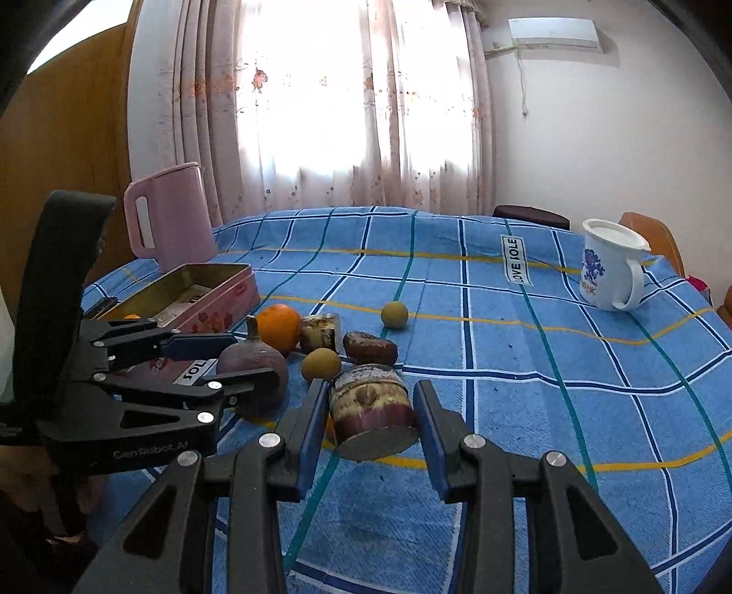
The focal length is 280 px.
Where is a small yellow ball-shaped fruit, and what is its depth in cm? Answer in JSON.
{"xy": [321, 363], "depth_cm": 19.3}
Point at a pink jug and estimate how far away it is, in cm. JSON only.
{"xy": [176, 231], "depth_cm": 44.1}
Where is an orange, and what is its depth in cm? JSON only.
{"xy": [278, 322], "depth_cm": 21.6}
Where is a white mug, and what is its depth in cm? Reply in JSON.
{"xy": [600, 279], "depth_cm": 25.2}
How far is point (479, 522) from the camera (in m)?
0.04
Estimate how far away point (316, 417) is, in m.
0.09
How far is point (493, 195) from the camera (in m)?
2.16
